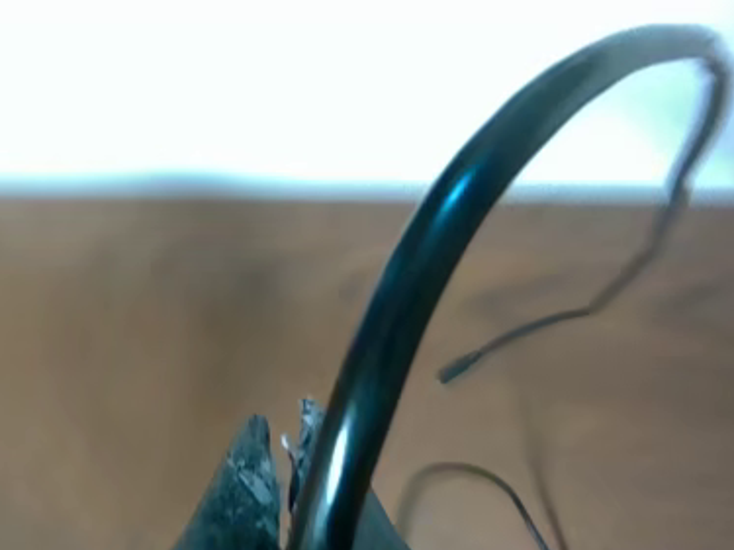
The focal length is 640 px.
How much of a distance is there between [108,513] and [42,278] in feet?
0.93

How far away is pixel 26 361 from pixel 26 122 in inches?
9.83

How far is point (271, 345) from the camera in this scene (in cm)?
55.5

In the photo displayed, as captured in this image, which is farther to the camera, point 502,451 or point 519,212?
point 519,212

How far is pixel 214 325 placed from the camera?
58.0cm

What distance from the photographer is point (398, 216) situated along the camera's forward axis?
570 millimetres

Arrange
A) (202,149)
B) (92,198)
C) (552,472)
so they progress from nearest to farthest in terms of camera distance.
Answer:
(552,472)
(202,149)
(92,198)

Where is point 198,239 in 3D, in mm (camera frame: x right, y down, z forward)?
(-171, -36, 627)

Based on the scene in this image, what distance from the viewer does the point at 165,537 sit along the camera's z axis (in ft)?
1.68

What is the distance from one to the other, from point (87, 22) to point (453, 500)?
0.43 metres

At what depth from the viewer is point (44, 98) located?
0.55 m

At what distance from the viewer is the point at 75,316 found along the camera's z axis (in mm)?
634

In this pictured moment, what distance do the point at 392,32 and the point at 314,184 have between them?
0.22 metres

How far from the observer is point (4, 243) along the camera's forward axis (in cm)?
71.4

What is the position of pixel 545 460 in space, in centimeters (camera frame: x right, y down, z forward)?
(11.8, 12.6, 45.9)

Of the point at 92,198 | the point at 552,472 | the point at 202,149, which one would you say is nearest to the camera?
the point at 552,472

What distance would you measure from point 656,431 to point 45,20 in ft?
1.69

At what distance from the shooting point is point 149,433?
553 mm

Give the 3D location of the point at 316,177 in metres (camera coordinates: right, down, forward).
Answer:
(-0.048, -0.090, 0.583)

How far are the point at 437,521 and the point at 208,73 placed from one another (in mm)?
364

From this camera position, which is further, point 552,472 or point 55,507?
point 55,507

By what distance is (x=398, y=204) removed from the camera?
57.5 cm

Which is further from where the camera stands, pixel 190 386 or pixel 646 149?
pixel 190 386
